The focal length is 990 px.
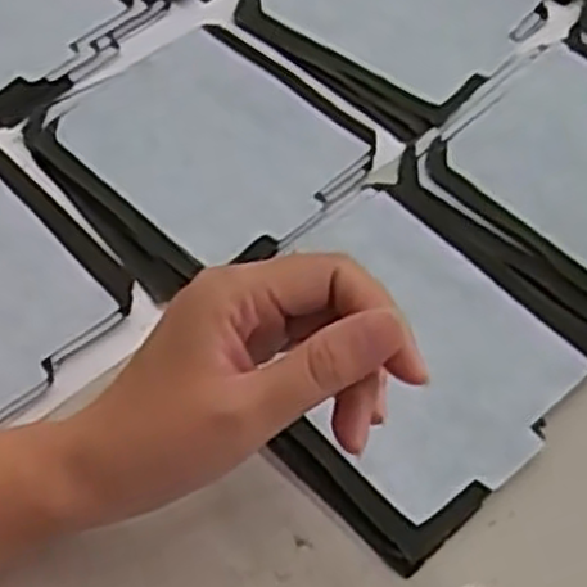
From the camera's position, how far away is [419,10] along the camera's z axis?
1.768 ft

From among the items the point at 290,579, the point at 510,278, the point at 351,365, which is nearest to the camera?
the point at 351,365

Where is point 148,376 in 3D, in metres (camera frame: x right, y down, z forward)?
(-0.048, 0.027, 0.322)

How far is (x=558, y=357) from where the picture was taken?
42.8 cm

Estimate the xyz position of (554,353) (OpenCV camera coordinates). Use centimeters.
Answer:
(11.0, 2.6, 43.0)

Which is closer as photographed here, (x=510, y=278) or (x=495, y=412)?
(x=495, y=412)

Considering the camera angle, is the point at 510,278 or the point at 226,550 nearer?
the point at 226,550

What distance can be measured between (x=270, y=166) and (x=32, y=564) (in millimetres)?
219

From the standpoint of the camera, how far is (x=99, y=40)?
0.53 m

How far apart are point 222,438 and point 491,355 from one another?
150 millimetres

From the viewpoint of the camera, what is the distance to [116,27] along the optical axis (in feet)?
1.75

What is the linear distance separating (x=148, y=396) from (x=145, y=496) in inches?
1.41

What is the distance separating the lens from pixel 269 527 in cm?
38.4

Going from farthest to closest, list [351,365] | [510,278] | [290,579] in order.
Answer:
[510,278], [290,579], [351,365]

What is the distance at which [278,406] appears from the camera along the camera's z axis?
315 mm

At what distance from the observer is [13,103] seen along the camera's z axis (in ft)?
1.66

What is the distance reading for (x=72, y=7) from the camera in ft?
1.76

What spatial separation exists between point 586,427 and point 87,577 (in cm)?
20.8

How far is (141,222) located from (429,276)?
0.444ft

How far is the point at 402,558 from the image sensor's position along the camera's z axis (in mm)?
378

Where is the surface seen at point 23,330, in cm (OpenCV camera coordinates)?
(-11.7, 1.6, 42.5)

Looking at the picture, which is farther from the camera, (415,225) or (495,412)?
(415,225)

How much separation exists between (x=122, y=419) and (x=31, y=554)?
0.09 meters
